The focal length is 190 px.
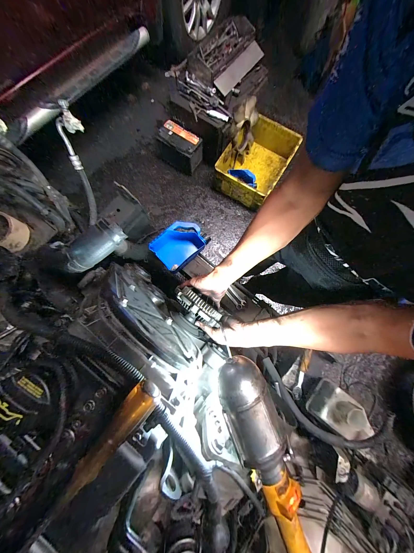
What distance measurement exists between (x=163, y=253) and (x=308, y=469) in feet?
2.815

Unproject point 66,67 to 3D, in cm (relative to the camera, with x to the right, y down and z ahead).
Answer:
(-78.8, -116.7, 106.2)

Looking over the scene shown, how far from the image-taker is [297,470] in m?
0.566

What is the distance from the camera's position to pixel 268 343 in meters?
0.443

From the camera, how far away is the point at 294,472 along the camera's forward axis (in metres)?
0.561

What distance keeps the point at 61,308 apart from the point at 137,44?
176.6cm

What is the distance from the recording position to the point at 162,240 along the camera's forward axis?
30.65 inches

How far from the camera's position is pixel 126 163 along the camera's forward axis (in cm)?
136.4

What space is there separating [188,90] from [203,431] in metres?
1.608

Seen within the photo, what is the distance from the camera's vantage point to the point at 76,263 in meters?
0.272

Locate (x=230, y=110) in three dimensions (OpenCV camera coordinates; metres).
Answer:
(0.143, -1.015, 1.160)

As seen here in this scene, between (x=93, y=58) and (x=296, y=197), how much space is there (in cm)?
156.9

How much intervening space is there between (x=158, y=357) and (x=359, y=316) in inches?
13.43

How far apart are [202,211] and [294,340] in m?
1.192

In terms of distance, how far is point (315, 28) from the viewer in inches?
51.66

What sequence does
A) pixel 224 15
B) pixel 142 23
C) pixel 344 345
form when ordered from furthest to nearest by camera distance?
pixel 224 15 > pixel 142 23 > pixel 344 345

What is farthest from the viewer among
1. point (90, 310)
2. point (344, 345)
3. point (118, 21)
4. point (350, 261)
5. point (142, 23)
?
point (142, 23)

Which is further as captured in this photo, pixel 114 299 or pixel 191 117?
pixel 191 117

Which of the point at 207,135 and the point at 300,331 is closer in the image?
the point at 300,331

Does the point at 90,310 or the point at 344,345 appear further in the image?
the point at 344,345

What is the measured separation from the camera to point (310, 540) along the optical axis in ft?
1.447

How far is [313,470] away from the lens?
567mm

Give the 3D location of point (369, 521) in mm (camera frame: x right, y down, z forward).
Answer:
(403, 608, 471)
